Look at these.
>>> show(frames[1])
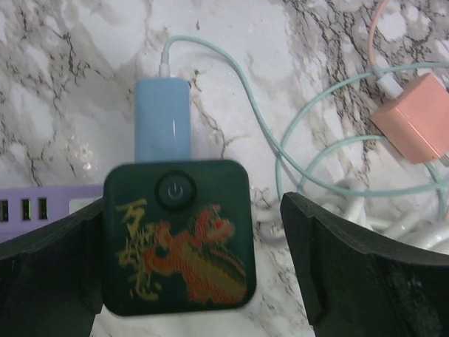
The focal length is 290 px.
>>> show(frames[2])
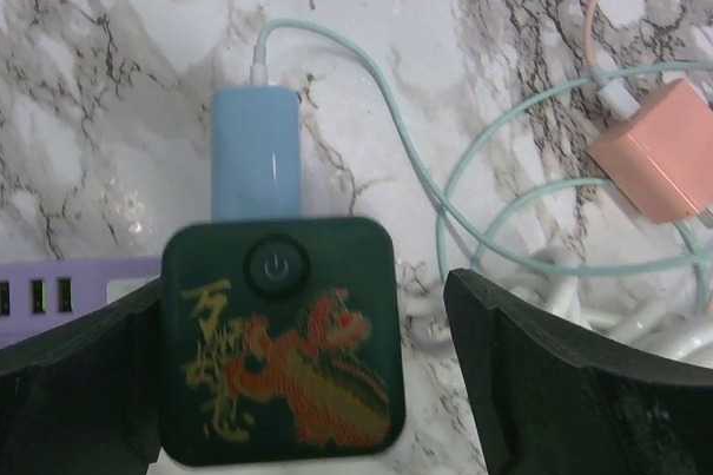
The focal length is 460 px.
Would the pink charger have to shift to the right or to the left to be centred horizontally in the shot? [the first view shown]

Left.

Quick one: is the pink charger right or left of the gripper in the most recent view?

Right.

